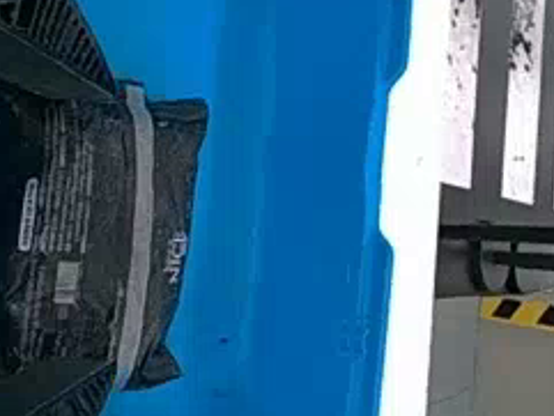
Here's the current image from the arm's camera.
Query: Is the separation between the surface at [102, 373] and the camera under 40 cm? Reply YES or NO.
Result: YES
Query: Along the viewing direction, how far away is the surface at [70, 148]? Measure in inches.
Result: around 6.9 in
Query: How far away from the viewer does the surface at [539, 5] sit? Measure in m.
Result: around 2.583 m
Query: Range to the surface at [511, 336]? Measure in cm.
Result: around 206.9 cm
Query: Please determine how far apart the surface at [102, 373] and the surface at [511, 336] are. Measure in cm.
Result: around 223.4 cm
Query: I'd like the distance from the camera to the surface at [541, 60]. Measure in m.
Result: around 2.642 m
